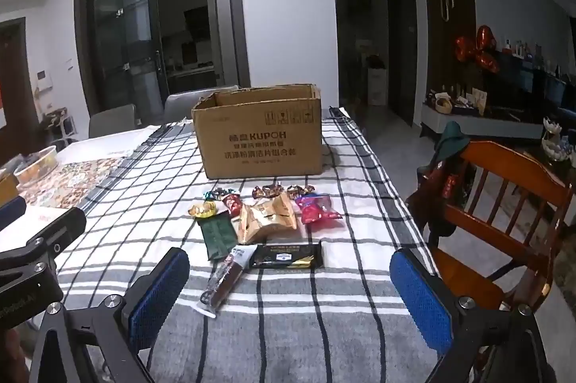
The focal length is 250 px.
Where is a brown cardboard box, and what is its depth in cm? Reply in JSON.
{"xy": [254, 131], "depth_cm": 42.8}
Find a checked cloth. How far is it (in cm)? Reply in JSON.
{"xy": [329, 341], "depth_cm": 20.0}
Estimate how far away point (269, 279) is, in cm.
27.5
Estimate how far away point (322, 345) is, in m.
0.197
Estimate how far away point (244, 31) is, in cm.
138.8
